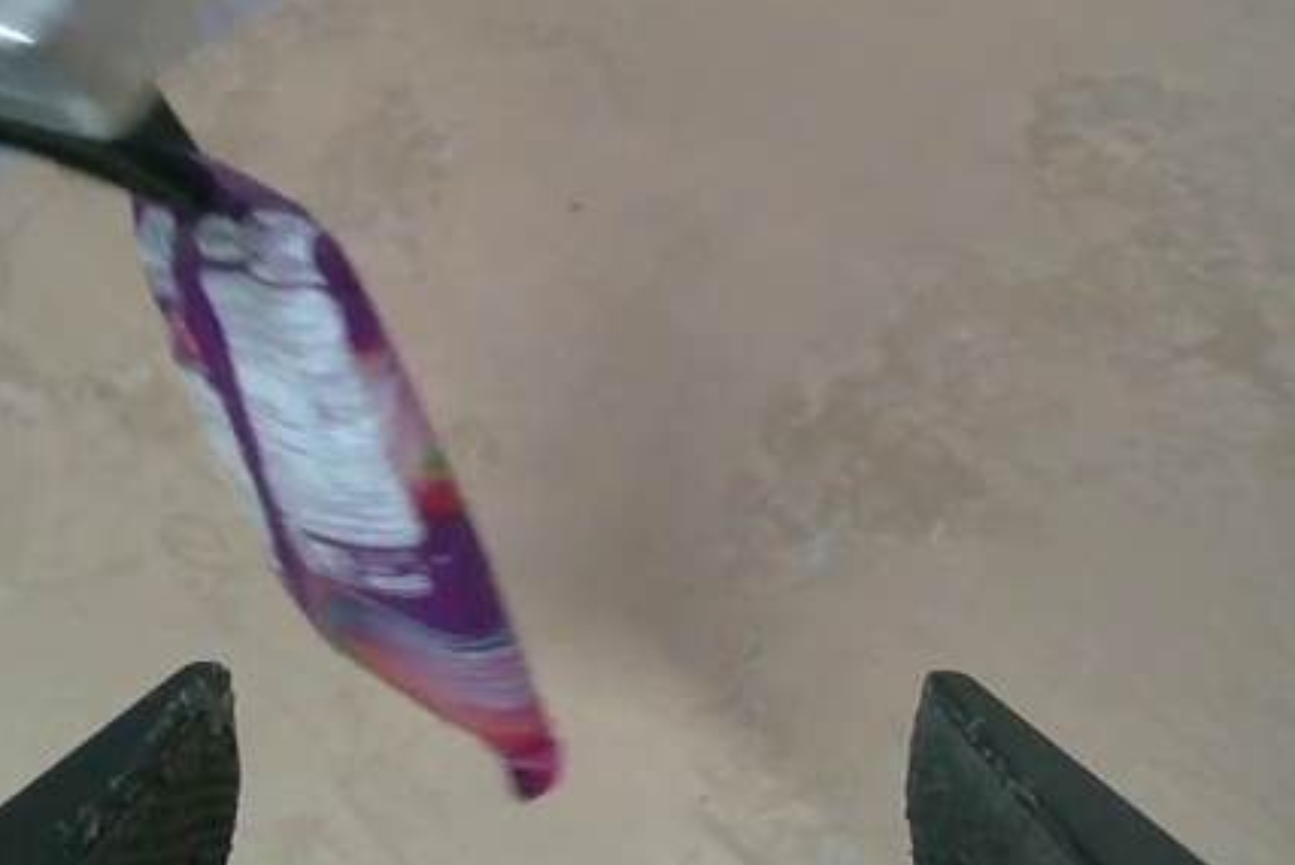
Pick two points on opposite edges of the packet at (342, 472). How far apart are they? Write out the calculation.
Actual size: about 14.9 cm
Edge pixels: (185, 158), (476, 739)
Size in the image = sqrt((476 - 185)^2 + (739 - 158)^2) = 650 px
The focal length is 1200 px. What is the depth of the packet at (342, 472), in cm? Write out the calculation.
Distance = focal length * actual size / size in the image = 1200 * 14.9 / 650 = 27.5 cm
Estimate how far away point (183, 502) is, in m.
0.52
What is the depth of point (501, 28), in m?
0.70
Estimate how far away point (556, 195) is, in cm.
59.2
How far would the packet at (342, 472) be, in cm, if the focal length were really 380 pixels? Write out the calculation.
Distance = focal length * actual size / size in the image = 380 * 14.9 / 650 = 8.7 cm
